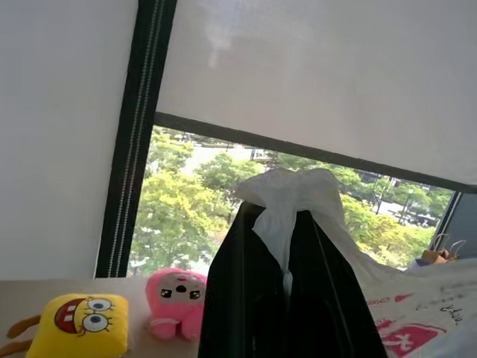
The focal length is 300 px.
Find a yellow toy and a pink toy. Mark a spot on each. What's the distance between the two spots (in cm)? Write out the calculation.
Yellow toy: pixel (77, 324), depth: about 32.3 cm
Pink toy: pixel (178, 301), depth: about 39.7 cm
Difference in the image plane: about 9.6 cm
Depth difference = 39.7 - 32.3 = 7.4 cm
Total distance = sqrt(difference in the image plane^2 + depth difference^2) = sqrt(9.6^2 + 7.4^2) = 12.1 cm
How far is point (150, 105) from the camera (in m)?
0.657
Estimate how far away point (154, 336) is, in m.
0.378
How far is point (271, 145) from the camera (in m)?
0.802
